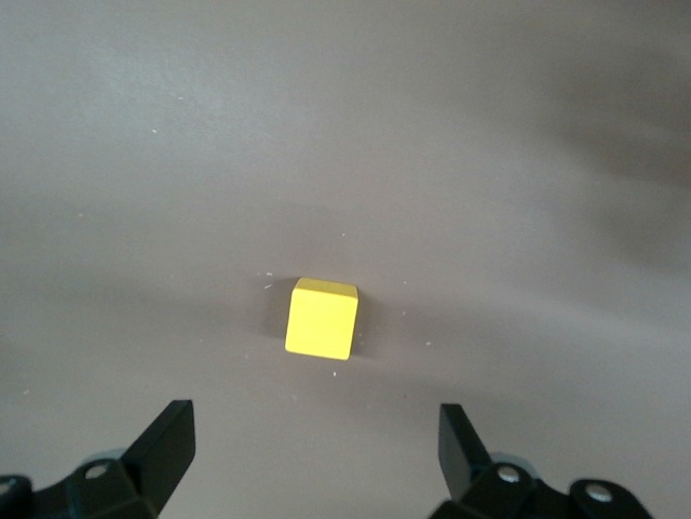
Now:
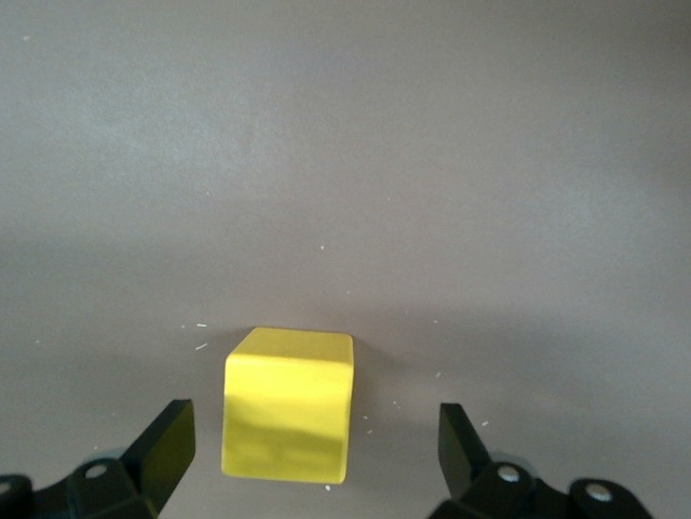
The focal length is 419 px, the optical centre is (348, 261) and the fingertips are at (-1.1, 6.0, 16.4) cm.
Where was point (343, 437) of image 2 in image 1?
[350, 337]
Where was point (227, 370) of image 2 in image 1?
[293, 296]
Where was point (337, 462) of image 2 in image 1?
[345, 349]
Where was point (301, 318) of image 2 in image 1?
[328, 274]
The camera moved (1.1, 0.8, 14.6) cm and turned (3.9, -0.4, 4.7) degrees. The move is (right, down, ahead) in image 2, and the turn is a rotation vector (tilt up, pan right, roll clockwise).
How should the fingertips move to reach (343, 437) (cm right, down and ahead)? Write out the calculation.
Match in image 1: (350, 337)
Lens distortion: small
Without the rotation = (350, 337) rotated by (-3.9, 0.4, -4.7) degrees = (360, 366)
Shift in y = 366 - 437 = -71 px
Pixels from centre = 366 - 261 = 105 px
Depth = (focal length · move down - pixels from centre · move ahead) / shift = (419 · 0.8 - 105 · 14.6) / (-71) = (335.2 - 1533) / (-71) = -1197.8 / (-71) = 16.9 cm
Right of the camera = (x - centre x) · depth / focal length = (343 - 348) · 16.9 / 419 = -0.2 cm
Down from the camera = (y - centre y) · depth / focal length = (437 - 261) · 16.9 / 419 = 7.1 cm
From the fingertips = (right, down, depth) - fingertips = (-0.2, 7.1, 16.9) - (-1.1, 6.0, 16.4) = (0.9, 1.1, 0.5) cm
Would closing now pinch that exact spot? maybe
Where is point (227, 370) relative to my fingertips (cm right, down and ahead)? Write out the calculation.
Match in image 1: (293, 296)
Lens distortion: small
Without the rotation = (293, 296) rotated by (-3.9, 0.4, -4.7) degrees = (300, 329)
Shift in x = 300 - 227 = 73 px
Pixels from centre = 300 - 348 = -48 px
Depth = (focal length · move right - pixels from centre · move ahead) / shift = (419 · 1.1 - (-48) · 14.6) / 73 = (460.9 - (-700.8)) / 73 = 1161.7 / 73 = 15.9 cm
Right of the camera = (x - centre x) · depth / focal length = (227 - 348) · 15.9 / 419 = -4.6 cm
Down from the camera = (y - centre y) · depth / focal length = (370 - 261) · 15.9 / 419 = 4.1 cm
From the fingertips = (right, down, depth) - fingertips = (-4.6, 4.1, 15.9) - (-1.1, 6.0, 16.4) = (-3.5, -1.9, -0.5) cm
Would closing now pinch that exact spot? no
